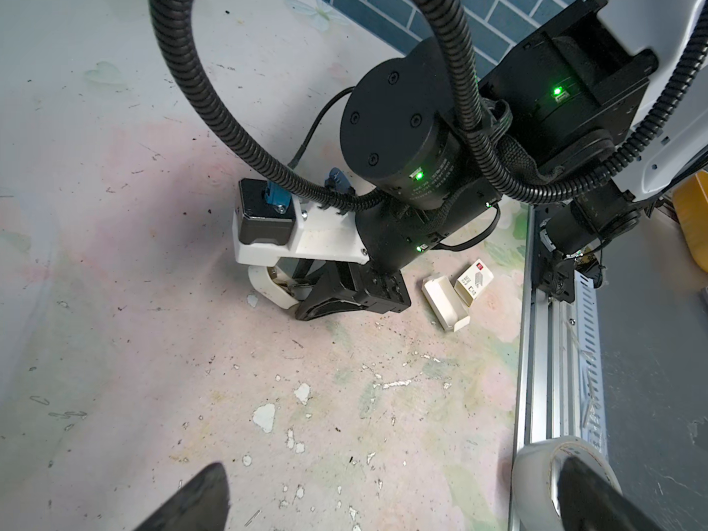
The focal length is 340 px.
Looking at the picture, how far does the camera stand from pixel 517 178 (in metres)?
0.179

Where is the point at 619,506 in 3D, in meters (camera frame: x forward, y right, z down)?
(0.064, 0.057, 0.048)

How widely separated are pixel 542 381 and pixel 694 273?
538 millimetres

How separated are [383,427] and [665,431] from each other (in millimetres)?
412

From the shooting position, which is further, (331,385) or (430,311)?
(430,311)

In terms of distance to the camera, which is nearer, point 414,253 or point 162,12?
point 162,12

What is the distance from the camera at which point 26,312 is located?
279 mm

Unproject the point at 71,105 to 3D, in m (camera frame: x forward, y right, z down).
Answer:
(0.375, -0.276, -0.147)

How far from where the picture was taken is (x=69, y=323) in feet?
0.927

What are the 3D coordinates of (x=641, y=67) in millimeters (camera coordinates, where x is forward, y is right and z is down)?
(156, 143, -92)

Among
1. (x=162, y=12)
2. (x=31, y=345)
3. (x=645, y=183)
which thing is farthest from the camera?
(x=645, y=183)

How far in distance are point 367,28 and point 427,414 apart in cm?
67.9

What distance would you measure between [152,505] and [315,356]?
0.149 m

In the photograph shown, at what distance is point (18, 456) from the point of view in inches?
9.39

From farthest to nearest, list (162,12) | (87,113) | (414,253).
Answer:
(87,113), (414,253), (162,12)

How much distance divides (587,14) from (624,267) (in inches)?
20.88

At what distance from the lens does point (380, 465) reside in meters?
0.292

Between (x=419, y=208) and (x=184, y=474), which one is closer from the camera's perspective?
(x=419, y=208)

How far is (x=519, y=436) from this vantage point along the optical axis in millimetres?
342

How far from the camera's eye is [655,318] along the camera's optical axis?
1.672 ft

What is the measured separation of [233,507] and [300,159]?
13.38 inches

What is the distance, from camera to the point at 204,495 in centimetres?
8.3

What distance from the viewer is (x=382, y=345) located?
346 millimetres
